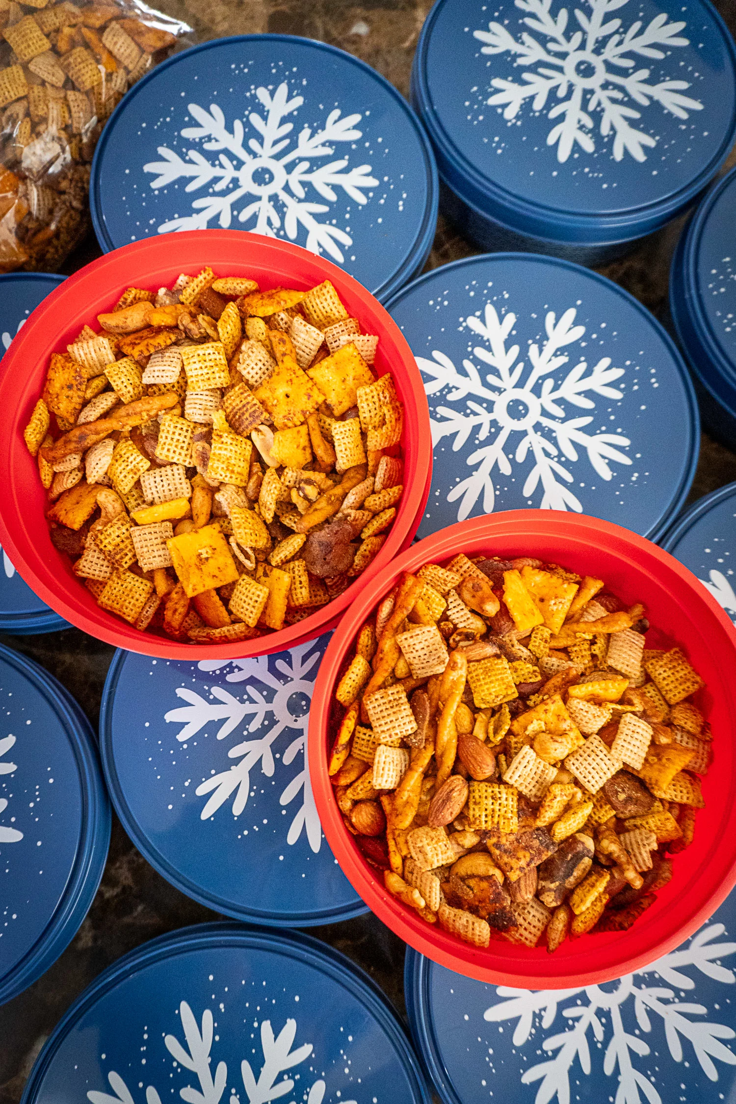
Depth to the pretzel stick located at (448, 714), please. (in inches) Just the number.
11.7
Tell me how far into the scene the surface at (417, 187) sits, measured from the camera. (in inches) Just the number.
16.5
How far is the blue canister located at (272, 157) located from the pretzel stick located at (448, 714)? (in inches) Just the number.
11.8
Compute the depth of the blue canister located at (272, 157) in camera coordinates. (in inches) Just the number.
16.8
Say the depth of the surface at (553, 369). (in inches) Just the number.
16.2
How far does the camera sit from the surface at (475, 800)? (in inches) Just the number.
11.5
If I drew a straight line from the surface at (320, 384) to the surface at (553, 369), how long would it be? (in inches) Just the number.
5.4
